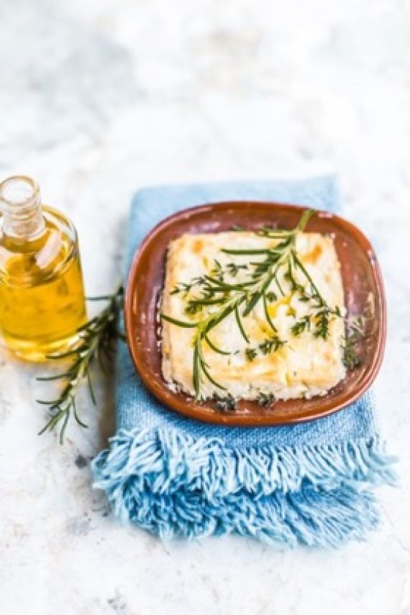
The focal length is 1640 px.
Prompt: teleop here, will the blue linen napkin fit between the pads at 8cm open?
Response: No.

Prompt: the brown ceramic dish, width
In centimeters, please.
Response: I'd put it at 15.6cm.

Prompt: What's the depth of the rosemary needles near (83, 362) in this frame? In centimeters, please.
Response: That's 97.8cm.

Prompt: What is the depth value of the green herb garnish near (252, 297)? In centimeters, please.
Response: Roughly 95.7cm.

